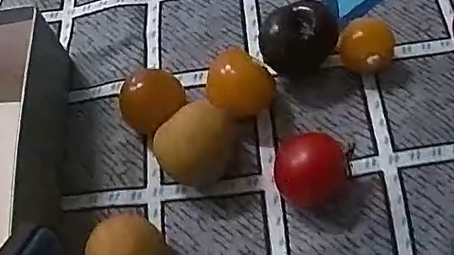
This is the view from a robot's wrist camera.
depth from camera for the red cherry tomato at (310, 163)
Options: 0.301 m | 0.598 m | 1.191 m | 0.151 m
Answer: 0.151 m
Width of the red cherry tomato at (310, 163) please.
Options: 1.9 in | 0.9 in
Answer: 0.9 in
